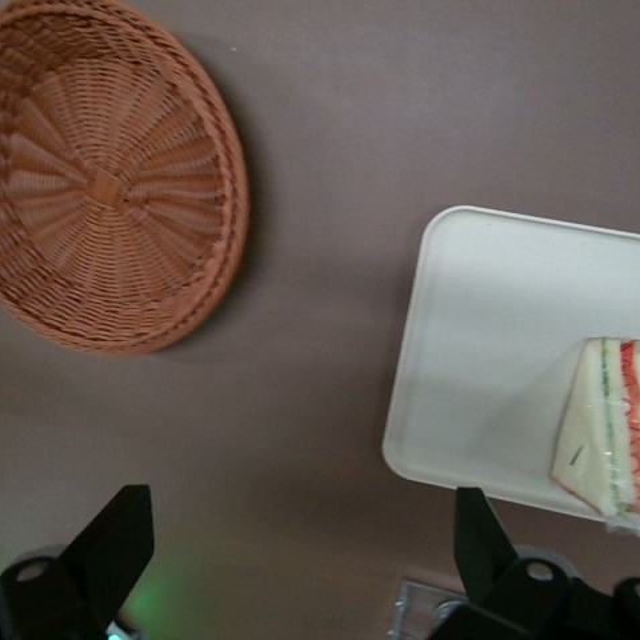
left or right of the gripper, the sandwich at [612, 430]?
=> Right
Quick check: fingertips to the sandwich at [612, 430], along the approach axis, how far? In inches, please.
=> About 9 inches
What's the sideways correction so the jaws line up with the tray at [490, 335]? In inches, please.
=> 6 inches to the right
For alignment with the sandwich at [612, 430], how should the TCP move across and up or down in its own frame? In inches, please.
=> 9 inches to the right, 3 inches down
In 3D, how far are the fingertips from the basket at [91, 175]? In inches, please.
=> About 17 inches
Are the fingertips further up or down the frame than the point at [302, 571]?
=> Up
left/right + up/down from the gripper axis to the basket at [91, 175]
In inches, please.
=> 9 inches to the left, 5 inches up
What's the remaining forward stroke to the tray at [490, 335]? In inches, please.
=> About 12 inches
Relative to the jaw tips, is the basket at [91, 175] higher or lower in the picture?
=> Higher
